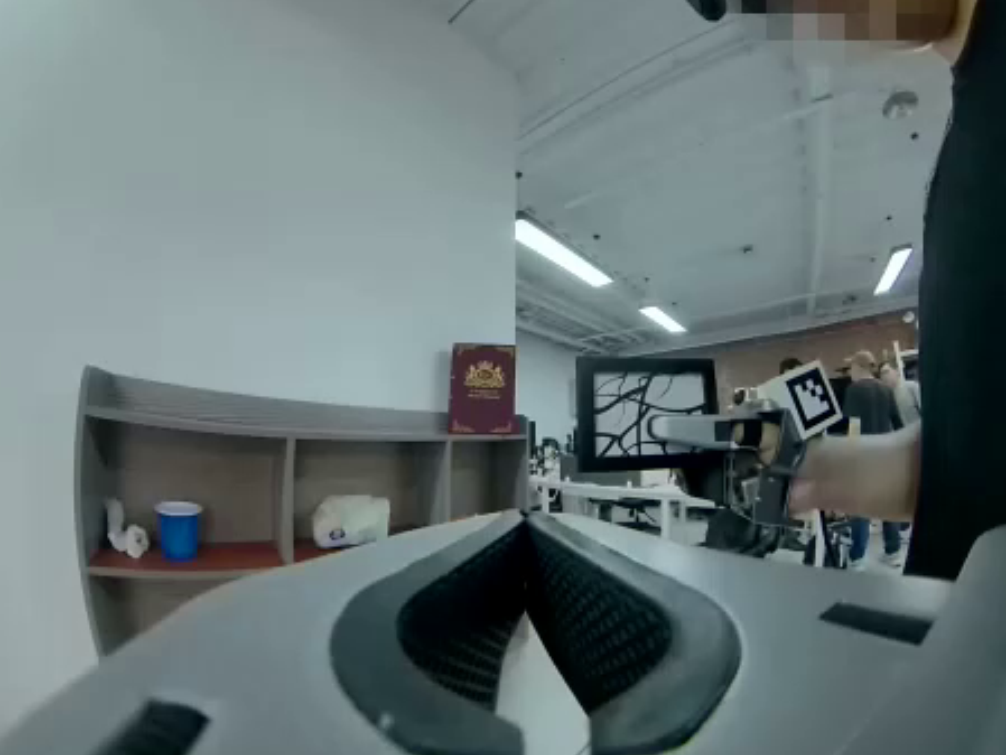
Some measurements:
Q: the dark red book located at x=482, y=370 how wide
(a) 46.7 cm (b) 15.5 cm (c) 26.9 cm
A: (b) 15.5 cm
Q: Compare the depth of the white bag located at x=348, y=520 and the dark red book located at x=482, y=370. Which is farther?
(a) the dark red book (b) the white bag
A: (a) the dark red book
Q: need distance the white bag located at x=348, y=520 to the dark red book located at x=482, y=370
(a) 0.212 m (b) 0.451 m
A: (b) 0.451 m
